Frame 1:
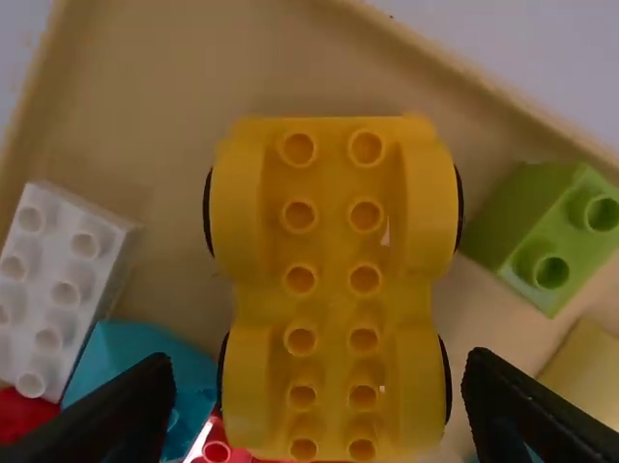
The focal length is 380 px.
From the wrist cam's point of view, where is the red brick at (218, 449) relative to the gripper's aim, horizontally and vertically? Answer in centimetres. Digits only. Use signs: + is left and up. [3.3, -4.5]
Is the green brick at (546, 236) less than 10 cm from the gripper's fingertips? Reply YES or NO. YES.
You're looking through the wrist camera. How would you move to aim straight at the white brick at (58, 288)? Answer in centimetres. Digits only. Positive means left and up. [7.8, 0.9]
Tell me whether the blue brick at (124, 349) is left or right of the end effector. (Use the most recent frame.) left
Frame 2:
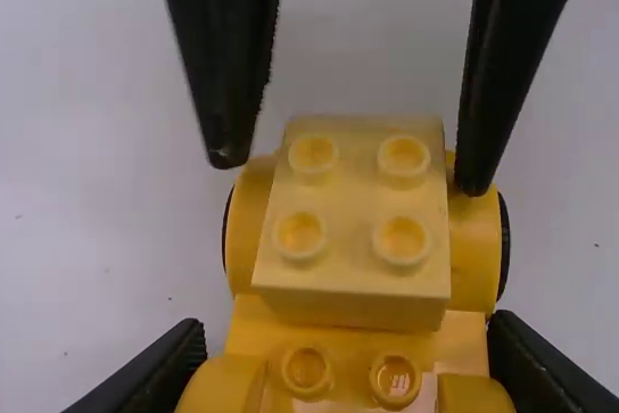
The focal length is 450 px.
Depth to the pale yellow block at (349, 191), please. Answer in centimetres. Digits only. 8.0
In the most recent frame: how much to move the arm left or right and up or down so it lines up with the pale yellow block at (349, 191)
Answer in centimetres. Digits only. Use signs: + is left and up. [-0.1, 3.5]
